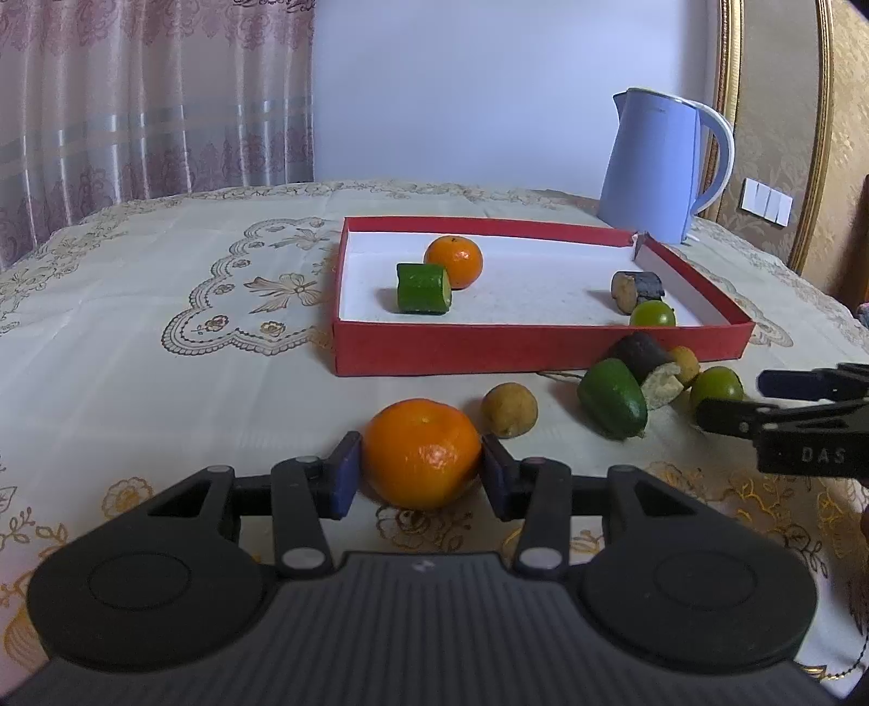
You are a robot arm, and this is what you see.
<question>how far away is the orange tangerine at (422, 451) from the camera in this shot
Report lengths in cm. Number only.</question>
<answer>12.6</answer>
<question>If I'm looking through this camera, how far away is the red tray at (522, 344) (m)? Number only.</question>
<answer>0.213</answer>
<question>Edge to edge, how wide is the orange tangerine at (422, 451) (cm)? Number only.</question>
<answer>3.9</answer>
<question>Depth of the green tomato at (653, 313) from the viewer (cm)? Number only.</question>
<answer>24.3</answer>
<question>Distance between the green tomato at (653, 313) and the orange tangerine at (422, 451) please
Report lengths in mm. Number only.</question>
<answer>202</answer>
